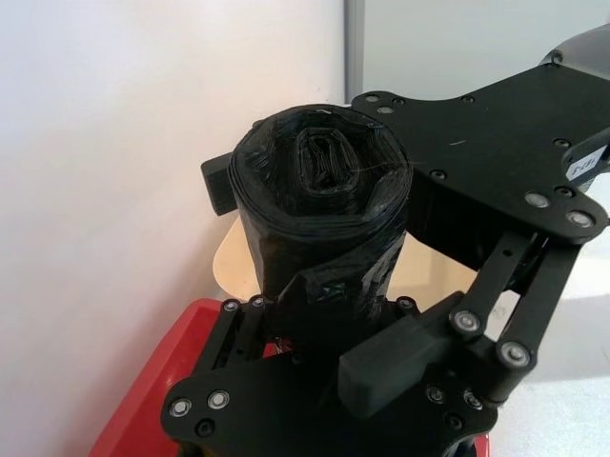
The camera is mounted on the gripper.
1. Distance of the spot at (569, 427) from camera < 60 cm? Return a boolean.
true
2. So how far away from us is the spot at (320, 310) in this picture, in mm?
107 mm
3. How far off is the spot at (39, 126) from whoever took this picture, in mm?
214 mm
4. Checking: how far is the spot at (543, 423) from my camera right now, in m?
0.325 m
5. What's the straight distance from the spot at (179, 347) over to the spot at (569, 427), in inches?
13.3 in
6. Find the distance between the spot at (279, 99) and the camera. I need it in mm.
552 mm
